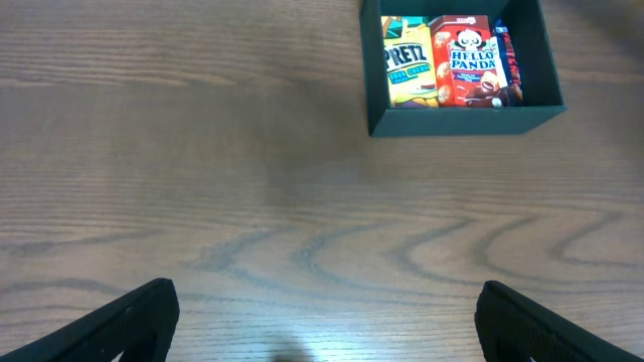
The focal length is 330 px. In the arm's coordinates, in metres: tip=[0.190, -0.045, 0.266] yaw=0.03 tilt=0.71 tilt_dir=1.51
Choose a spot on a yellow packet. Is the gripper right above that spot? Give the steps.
Yellow packet: pixel (406, 29)
Going straight down, the gripper lands at: (302, 272)
Gap right in the picture ~ 0.120 m
Gap up in the picture ~ 0.295 m
Picture right, in the arm's axes = (cos(yaw), sin(yaw)) = (cos(0.03), sin(0.03)) = (1.000, 0.030)
Picture up, in the arm's axes = (-sin(yaw), cos(yaw)) = (-0.030, 1.000)
Move = gap right * picture right + gap up * picture up = 0.120 * (1.000, 0.030) + 0.295 * (-0.030, 1.000) = (0.111, 0.299) m
Goal = tip + move = (0.190, -0.045) + (0.111, 0.299) = (0.301, 0.254) m
Length of the move = sqrt(0.111**2 + 0.299**2) = 0.319 m
Lined up (within 0.02 m)? 0.319 >= 0.02, so no
